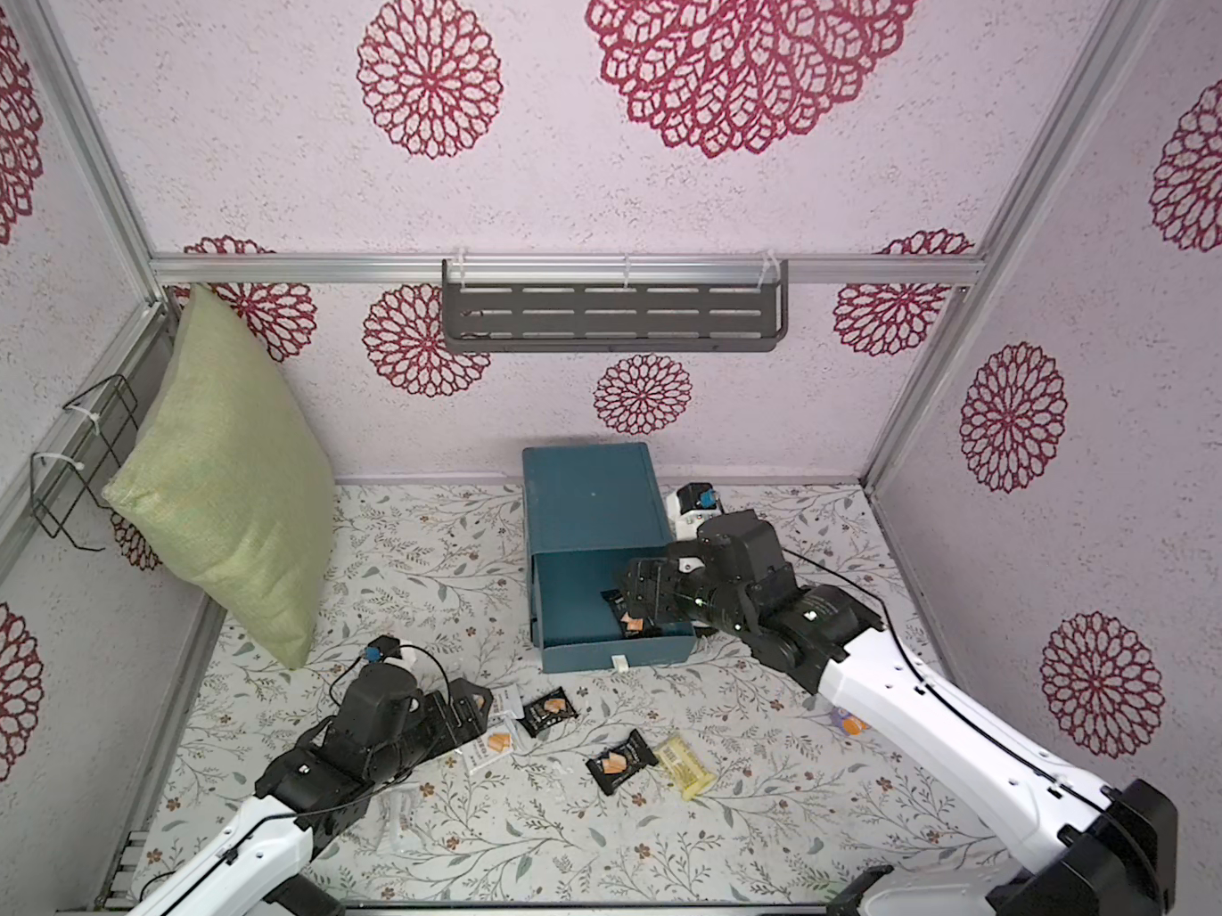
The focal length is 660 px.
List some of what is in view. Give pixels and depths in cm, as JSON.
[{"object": "black wire rack", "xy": [69, 489], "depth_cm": 77.0}, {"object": "green pillow", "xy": [247, 527], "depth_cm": 85.9}]
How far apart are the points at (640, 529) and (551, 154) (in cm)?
49.6
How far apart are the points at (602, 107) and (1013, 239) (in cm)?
58.9
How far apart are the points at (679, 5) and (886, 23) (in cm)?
23.9
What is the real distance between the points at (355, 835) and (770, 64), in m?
1.065
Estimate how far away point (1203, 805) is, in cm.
67.3
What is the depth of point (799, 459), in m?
1.260
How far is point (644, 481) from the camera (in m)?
0.927
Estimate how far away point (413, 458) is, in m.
1.245
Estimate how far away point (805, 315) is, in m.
1.043
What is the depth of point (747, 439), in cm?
123.2
